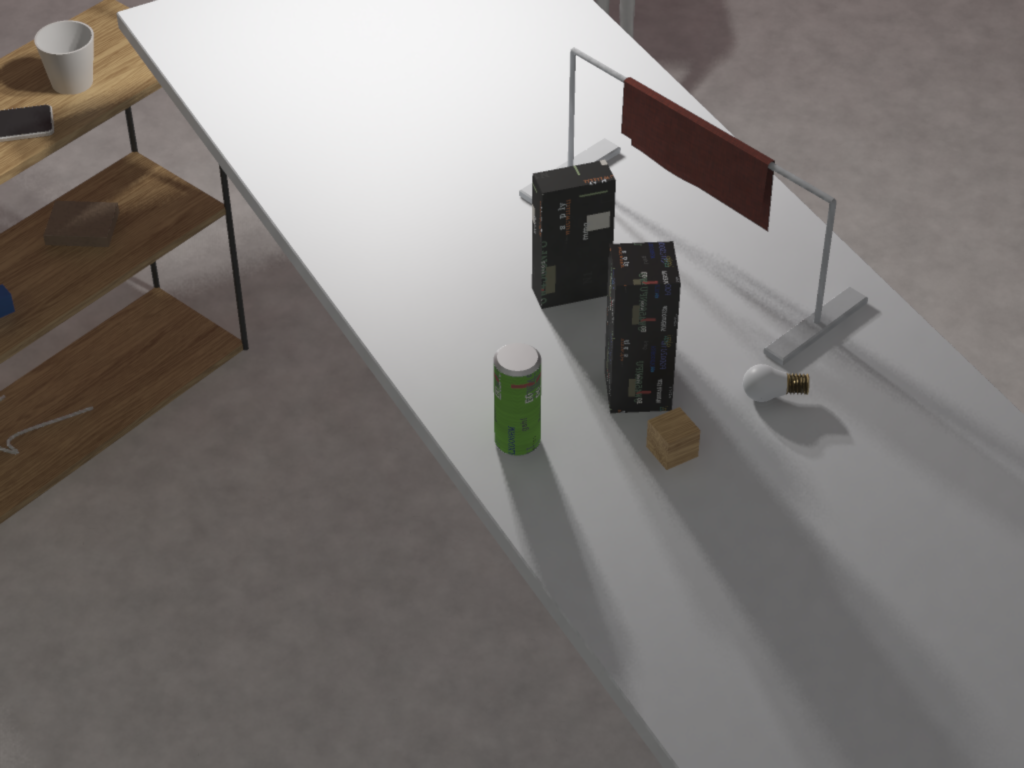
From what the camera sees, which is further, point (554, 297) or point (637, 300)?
point (554, 297)

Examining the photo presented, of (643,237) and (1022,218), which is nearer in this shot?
(643,237)

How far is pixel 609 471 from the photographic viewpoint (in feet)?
7.669

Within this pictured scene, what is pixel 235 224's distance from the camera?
157.39 inches

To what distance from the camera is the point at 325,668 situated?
322.4cm

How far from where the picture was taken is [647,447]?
7.752 ft

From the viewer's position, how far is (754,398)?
240.0 cm

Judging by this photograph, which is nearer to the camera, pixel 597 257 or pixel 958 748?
pixel 958 748

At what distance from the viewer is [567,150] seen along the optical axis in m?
2.760

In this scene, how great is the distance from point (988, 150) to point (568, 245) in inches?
75.92

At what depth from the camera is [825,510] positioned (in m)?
2.294

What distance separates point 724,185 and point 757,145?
172.3cm

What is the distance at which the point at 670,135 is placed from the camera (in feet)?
8.244

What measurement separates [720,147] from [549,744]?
3.525ft

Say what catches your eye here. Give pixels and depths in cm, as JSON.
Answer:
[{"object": "block", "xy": [673, 438], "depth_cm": 231.5}, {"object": "box", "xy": [572, 232], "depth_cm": 246.1}]

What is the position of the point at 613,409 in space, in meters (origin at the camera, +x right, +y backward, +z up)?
(0.118, -2.398, -0.030)

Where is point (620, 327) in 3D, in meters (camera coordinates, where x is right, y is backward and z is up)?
(0.121, -2.309, 0.063)

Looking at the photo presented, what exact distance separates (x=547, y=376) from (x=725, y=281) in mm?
280
